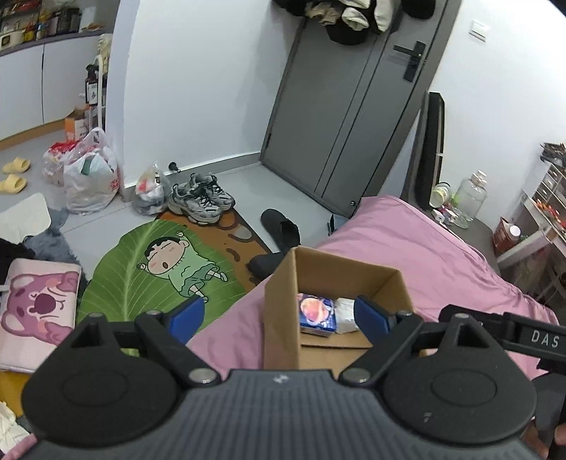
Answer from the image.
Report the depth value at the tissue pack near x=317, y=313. 32.0 cm
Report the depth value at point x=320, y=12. 88.4 cm
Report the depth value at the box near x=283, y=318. 25.1 cm
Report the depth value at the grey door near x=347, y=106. 120.7 cm
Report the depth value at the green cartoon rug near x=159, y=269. 86.6 cm
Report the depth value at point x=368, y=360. 6.6 cm
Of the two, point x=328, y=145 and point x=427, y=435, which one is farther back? point x=328, y=145
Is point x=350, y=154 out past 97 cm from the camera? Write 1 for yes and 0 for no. 1
